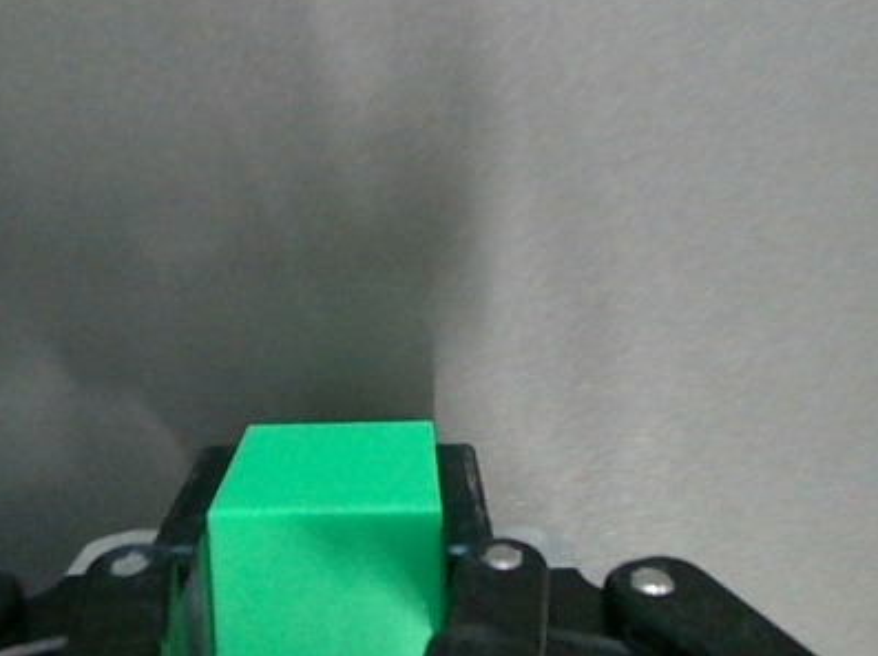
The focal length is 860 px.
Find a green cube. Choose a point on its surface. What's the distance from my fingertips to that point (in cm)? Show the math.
Where the fingertips would meet: pixel (340, 532), depth ≈ 16.4 cm
Green cube: pixel (326, 513), depth ≈ 13.0 cm
Forward = object depth - fingertip depth = 13.0 - 16.4 = -3.4 cm
Right of the fingertips ≈ 0.0 cm
Down from the fingertips ≈ -1.6 cm
Straight-line distance = √(forward² + right² + down²) = √((-3.4)² + 0.0² + (-1.6)²) = 3.8 cm
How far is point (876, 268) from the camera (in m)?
0.174
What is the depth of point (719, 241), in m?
0.172
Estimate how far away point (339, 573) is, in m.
0.131
